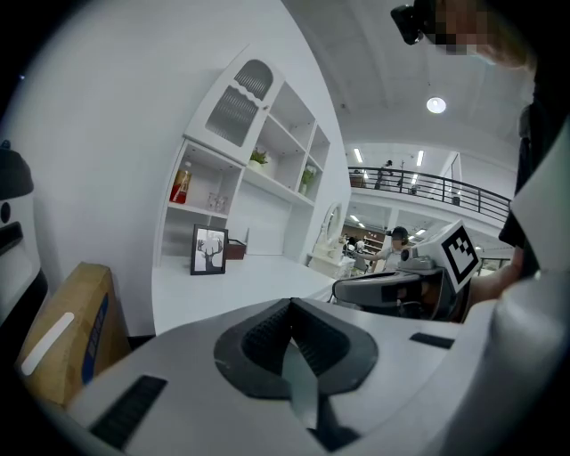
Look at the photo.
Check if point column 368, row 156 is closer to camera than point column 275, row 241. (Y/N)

N.

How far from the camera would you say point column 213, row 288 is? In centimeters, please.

43.5 centimeters.

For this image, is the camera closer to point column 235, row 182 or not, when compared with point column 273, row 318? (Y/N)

N.

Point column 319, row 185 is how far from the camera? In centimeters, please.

109.4 centimeters.

